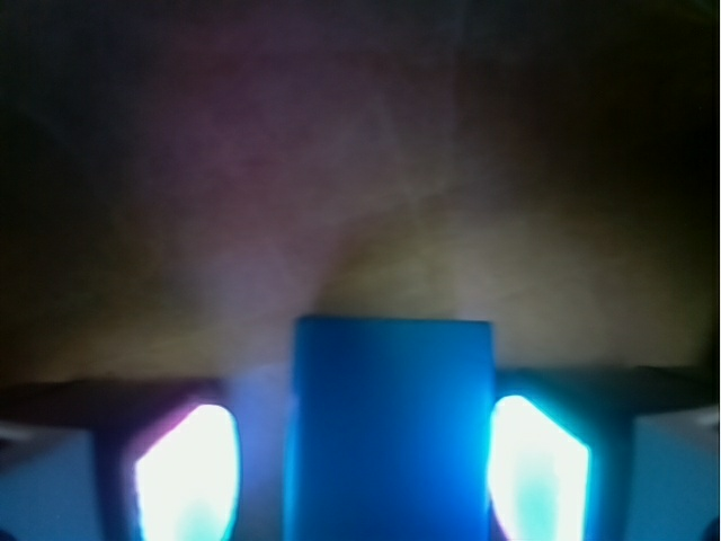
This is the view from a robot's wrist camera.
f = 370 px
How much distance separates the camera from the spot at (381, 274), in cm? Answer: 8.3 cm
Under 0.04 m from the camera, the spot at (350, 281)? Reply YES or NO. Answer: NO
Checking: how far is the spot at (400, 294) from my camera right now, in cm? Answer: 8.3 cm
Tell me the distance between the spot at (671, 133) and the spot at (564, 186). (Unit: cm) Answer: 3.1 cm
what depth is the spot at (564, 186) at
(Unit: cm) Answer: 8.1 cm
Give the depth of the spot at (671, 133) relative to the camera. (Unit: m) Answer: 0.080 m
